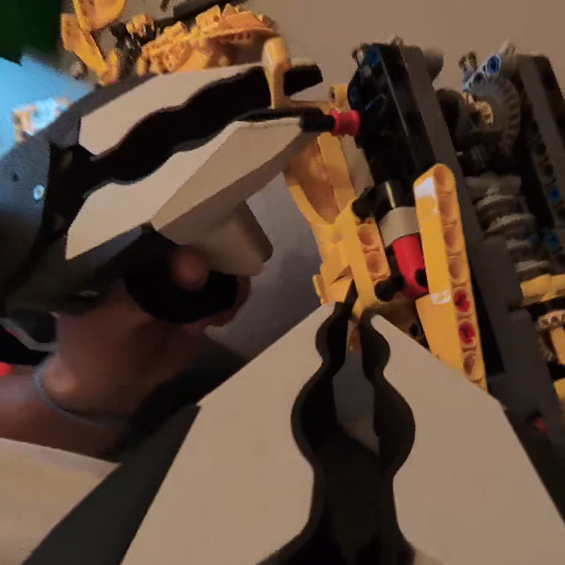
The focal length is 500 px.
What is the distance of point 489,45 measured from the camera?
0.241m

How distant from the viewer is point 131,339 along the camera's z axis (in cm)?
25.2

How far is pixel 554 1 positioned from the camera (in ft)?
0.726

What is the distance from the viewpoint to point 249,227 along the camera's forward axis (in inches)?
7.81

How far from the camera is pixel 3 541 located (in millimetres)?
244

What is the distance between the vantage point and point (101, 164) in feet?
0.706

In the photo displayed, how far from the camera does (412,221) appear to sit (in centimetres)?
14.1

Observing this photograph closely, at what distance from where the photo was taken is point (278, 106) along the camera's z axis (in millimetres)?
182

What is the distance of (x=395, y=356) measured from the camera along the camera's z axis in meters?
0.106
